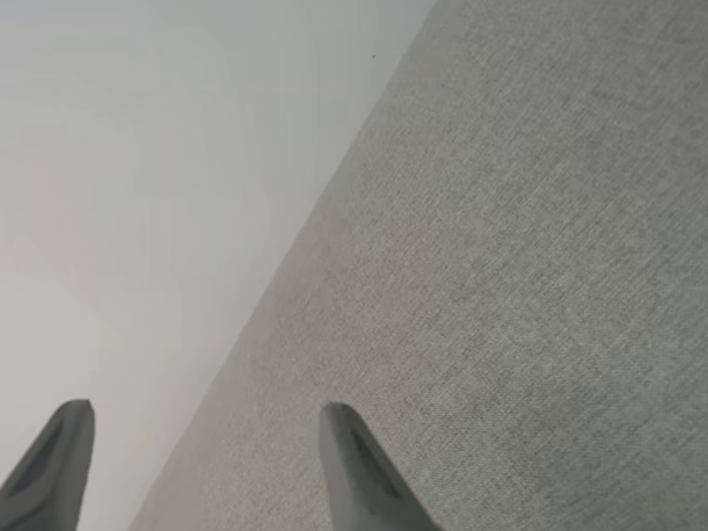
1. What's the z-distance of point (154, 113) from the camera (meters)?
0.544 m
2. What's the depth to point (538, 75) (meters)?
0.266 m
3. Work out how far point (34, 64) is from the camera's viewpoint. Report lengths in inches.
19.3 in
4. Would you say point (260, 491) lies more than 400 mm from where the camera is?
no
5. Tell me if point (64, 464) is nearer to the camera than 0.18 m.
yes
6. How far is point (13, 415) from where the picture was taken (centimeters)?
60.6 cm
